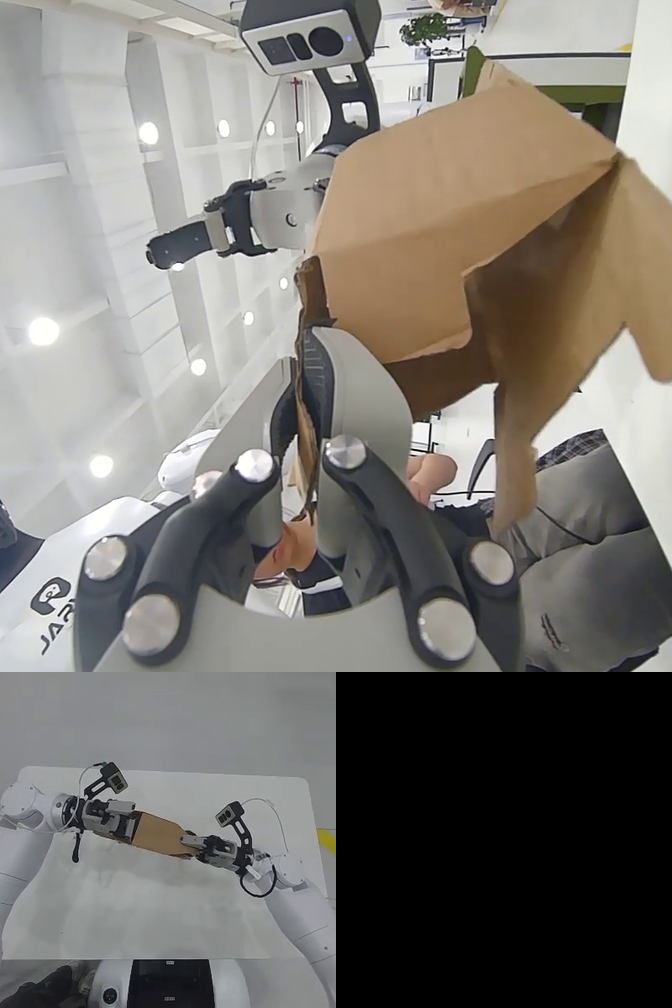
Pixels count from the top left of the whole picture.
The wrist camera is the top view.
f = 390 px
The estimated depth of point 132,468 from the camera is 4.352 m.
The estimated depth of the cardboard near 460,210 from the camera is 0.114 m.
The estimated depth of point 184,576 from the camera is 0.060 m.
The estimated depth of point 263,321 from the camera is 6.521 m.
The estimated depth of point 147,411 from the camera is 4.507 m.
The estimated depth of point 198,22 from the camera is 4.161 m.
